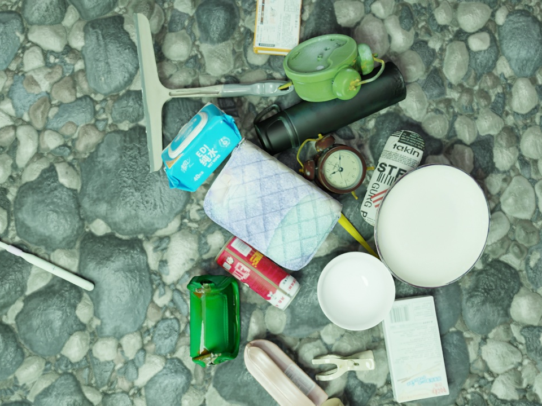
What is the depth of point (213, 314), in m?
0.74
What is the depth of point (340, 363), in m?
0.80
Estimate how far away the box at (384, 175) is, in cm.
84.7
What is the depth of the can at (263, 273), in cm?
80.6
